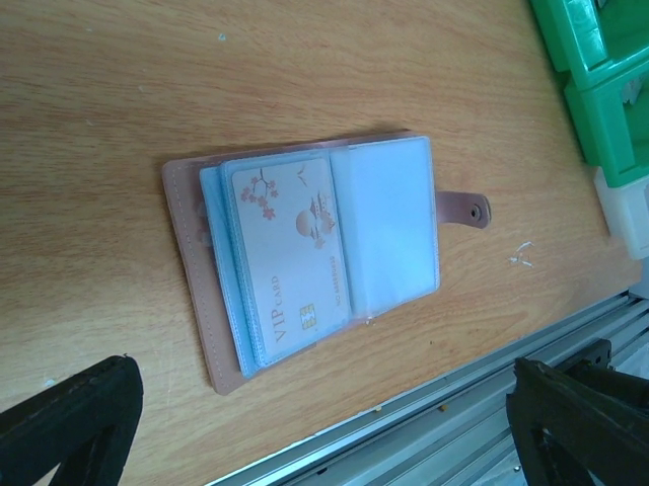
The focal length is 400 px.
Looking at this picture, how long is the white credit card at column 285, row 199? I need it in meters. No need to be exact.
approximately 0.09 meters
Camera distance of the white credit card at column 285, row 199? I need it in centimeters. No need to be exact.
approximately 18 centimeters
